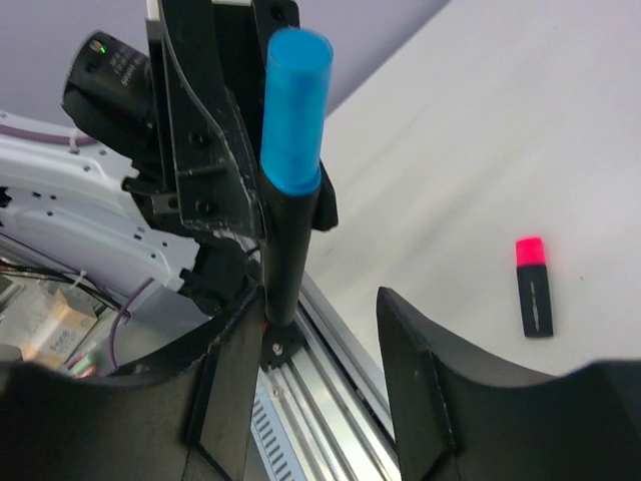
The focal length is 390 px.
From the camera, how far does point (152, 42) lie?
17.2 centimetres

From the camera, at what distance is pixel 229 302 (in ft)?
1.574

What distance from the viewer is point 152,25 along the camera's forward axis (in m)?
0.171

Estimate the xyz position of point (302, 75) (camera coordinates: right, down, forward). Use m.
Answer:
(-0.005, -0.037, 0.085)

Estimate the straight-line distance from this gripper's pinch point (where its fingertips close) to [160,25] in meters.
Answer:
0.130

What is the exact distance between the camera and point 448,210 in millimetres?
501

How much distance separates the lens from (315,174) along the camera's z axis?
0.109 metres

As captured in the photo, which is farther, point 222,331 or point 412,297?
point 412,297

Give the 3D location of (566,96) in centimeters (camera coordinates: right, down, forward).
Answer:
(31.1, -19.0, 49.8)

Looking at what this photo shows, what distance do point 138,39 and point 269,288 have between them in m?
0.623

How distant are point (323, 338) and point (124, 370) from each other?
440mm

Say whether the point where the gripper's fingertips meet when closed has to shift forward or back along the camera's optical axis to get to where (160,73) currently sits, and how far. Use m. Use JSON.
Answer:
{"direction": "forward", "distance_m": 0.028}

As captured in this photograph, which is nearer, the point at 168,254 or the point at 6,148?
the point at 6,148

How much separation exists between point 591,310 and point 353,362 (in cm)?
24.8

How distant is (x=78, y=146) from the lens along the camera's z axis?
0.323 meters

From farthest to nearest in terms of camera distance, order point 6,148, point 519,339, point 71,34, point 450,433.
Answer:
point 71,34, point 519,339, point 6,148, point 450,433

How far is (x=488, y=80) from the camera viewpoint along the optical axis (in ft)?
1.942

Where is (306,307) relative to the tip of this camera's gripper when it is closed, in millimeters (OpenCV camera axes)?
(-22, 66, 392)

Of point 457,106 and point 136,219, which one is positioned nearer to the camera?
point 136,219

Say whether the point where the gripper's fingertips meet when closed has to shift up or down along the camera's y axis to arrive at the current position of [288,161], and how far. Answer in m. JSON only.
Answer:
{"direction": "up", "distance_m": 0.041}

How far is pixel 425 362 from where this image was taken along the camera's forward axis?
0.259 feet

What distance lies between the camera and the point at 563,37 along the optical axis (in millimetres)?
557

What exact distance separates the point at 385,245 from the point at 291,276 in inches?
15.83

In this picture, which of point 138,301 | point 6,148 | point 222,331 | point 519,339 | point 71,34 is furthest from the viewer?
point 138,301

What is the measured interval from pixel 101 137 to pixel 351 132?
1.659 feet

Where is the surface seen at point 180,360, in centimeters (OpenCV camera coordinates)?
(-3.0, 2.4, 8.0)

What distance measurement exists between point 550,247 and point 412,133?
29.2cm
